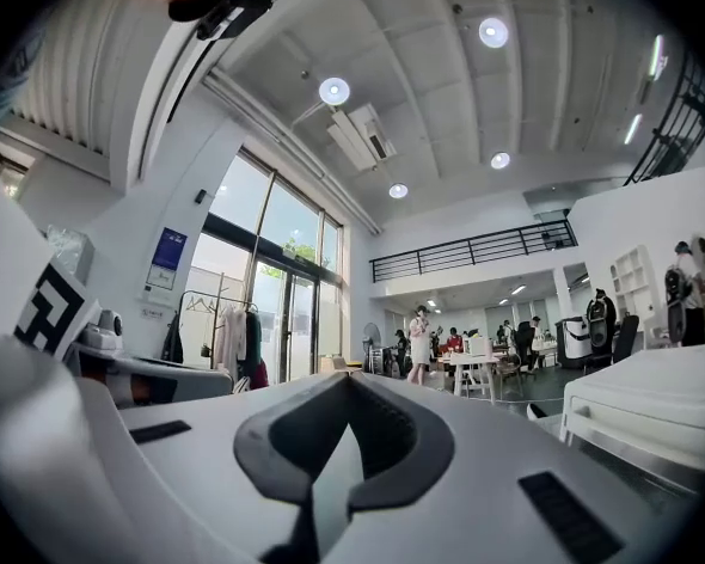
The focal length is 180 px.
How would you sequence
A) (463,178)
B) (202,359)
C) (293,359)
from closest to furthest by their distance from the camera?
(202,359) → (293,359) → (463,178)

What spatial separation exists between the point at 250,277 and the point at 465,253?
505.0 cm

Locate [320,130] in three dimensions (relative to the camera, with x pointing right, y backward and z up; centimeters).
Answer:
(-73.0, -344.6, 352.1)

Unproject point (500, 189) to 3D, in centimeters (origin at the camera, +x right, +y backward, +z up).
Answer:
(429.3, -405.5, 269.1)

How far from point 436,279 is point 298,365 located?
4.005 metres

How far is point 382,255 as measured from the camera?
5631 mm

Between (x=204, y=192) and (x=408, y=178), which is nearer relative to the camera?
(x=204, y=192)

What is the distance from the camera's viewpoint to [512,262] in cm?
371.3

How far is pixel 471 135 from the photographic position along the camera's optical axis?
11.186ft

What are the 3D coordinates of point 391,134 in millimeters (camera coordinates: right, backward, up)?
(973, -3715, 3678)

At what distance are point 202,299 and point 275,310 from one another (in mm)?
1373

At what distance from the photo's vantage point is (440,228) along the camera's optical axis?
15.925 ft

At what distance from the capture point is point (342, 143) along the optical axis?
3579 mm

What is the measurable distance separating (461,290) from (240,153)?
6.204 metres

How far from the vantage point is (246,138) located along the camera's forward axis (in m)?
2.690

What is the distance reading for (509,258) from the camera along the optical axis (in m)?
3.763

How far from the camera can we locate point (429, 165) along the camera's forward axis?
4.436 m

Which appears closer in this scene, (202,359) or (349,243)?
(202,359)

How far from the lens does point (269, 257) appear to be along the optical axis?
3205 mm

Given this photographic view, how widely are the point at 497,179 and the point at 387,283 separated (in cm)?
464.9

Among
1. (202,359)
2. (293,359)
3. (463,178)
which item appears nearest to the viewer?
(202,359)

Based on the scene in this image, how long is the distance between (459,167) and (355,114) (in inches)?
135.63

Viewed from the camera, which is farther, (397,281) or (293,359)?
(397,281)
